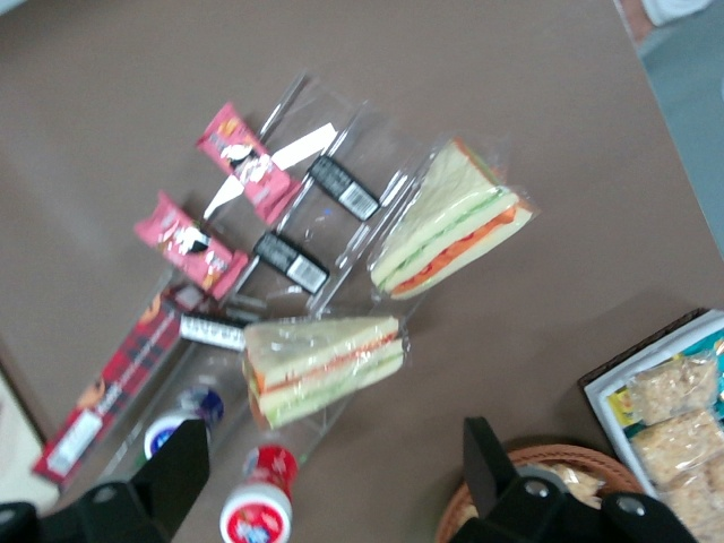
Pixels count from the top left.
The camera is 55.3 centimetres above the table.
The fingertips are 40.6 centimetres off the table.
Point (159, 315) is 11.3 centimetres above the table.
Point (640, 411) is 6.0 centimetres above the table.
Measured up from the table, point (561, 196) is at 0.0 centimetres.
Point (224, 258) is 6.5 centimetres above the table.
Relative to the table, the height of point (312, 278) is 14.2 centimetres.
